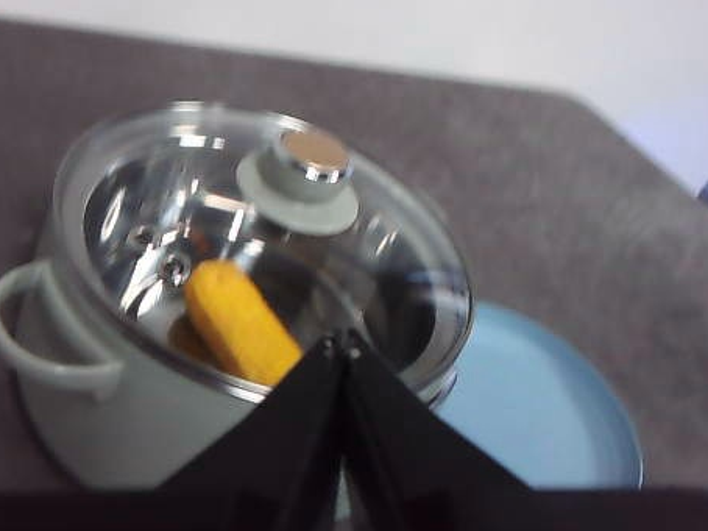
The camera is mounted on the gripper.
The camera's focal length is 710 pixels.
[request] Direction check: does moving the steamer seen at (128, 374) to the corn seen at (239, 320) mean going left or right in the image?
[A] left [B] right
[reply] B
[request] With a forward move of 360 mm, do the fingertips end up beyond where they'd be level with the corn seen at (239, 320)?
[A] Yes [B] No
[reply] A
